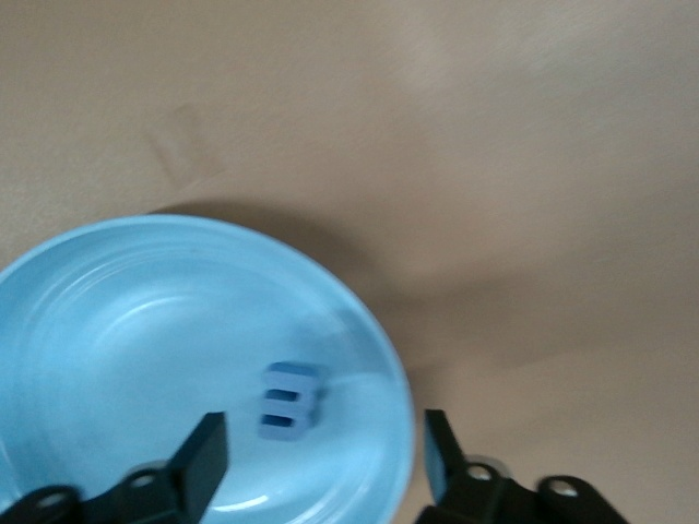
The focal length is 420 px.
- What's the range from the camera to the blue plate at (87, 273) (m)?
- 0.179 m
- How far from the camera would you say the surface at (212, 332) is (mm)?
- 192 mm
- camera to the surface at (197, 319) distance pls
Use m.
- 0.190 m
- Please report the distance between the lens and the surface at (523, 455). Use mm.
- 215 mm
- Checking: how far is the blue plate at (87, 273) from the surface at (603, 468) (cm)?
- 26.6 cm
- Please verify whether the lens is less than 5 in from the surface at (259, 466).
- nope
